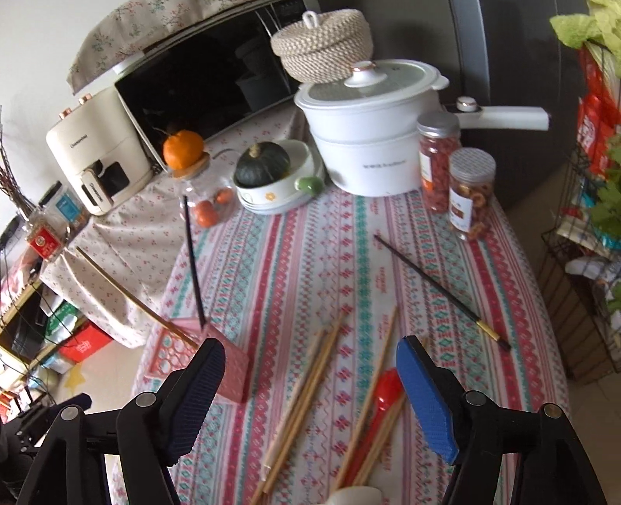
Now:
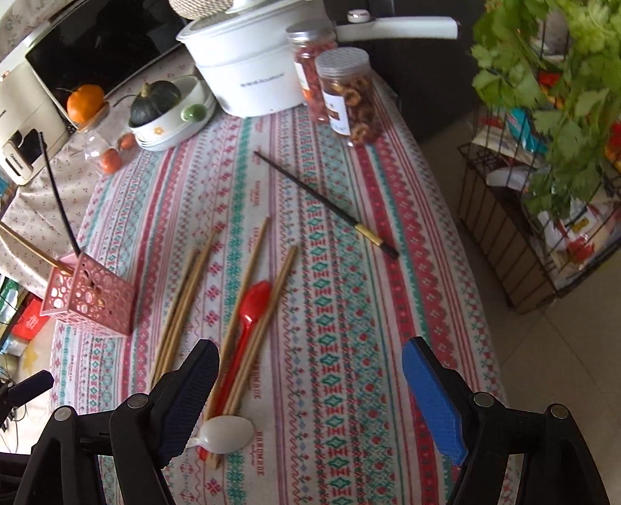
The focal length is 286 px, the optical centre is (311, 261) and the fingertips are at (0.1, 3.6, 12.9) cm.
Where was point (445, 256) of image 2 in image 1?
[545, 350]
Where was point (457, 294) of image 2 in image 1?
[553, 381]
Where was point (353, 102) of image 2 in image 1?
[478, 204]
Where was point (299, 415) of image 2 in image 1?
[424, 483]
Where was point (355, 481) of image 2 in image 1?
out of view
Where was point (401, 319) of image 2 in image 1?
[512, 403]
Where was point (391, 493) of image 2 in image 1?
out of view
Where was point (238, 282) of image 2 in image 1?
[371, 367]
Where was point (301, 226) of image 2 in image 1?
[428, 318]
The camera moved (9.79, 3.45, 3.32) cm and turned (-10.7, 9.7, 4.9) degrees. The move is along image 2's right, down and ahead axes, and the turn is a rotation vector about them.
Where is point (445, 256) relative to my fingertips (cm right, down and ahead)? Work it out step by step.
Match in image 1: (545, 350)
Lens distortion: too large to triangulate
Depth ≈ 25.0 cm
Right of the camera ≈ 12.7 cm
Down from the camera ≈ -0.4 cm
From the fingertips = (right, down, depth) - fingertips = (12.7, -0.4, 25.0) - (0.1, 3.6, 12.9) = (12.6, -4.0, 12.1) cm
Is that point where the fingertips would close? no
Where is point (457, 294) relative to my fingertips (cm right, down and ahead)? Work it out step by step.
Match in image 1: (553, 381)
Lens distortion: too large to triangulate
Depth ≈ 23.2 cm
Right of the camera ≈ 13.1 cm
Down from the camera ≈ 3.0 cm
From the fingertips = (right, down, depth) - fingertips = (13.1, 3.0, 23.2) - (0.1, 3.6, 12.9) = (13.0, -0.6, 10.3) cm
Is that point where the fingertips would close? no
